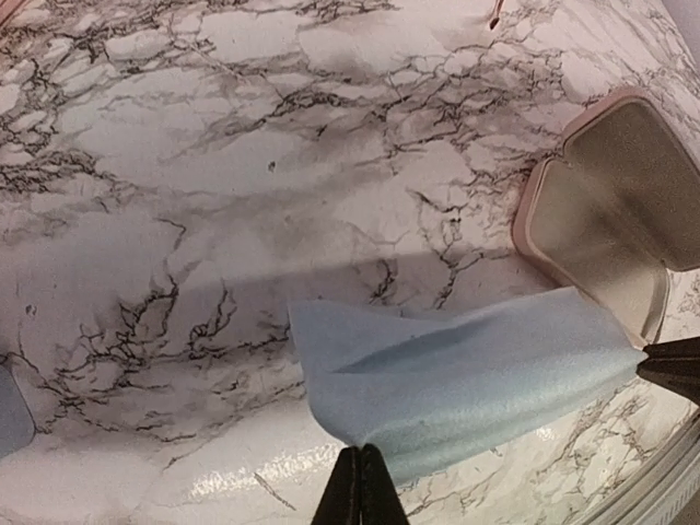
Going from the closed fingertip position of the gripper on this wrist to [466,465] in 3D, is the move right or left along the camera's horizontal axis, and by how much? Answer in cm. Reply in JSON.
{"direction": "right", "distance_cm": 6.0}

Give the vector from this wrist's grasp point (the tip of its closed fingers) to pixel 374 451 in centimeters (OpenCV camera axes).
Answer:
(0.4, -0.7, -0.6)

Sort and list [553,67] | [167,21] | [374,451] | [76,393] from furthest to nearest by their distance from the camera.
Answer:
[553,67]
[167,21]
[76,393]
[374,451]

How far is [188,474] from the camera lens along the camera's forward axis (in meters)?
0.146

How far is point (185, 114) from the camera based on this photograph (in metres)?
0.163

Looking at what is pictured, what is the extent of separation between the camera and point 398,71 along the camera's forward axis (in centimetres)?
19.5

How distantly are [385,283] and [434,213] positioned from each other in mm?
46

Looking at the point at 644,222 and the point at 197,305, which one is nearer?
the point at 197,305

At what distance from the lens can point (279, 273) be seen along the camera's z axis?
0.168 meters

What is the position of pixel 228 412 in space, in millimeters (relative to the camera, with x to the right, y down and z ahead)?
(-59, 66, 155)

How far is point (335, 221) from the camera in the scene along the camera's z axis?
0.177 meters

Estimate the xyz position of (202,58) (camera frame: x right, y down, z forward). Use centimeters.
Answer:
(-8.4, -11.5, 16.7)

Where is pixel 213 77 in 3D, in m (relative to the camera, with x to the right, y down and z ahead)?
(-0.076, -0.102, 0.168)

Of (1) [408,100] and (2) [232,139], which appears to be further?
(1) [408,100]

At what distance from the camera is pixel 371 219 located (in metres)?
0.181

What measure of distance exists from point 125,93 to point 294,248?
127 mm

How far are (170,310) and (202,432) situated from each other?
0.193 feet

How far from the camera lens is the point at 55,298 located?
0.138m

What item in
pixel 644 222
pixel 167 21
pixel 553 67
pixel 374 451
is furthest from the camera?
pixel 553 67

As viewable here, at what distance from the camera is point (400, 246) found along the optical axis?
0.602 ft

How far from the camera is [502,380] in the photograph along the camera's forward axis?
11.2 cm

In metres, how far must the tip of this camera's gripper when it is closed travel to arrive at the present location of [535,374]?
0.066

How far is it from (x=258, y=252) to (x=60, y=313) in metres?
0.105

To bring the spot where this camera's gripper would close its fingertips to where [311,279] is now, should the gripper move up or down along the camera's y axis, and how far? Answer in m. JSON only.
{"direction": "up", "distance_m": 0.049}

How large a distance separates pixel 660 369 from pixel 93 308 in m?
0.250

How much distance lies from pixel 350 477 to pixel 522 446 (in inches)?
6.50

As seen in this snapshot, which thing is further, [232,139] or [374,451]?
[232,139]
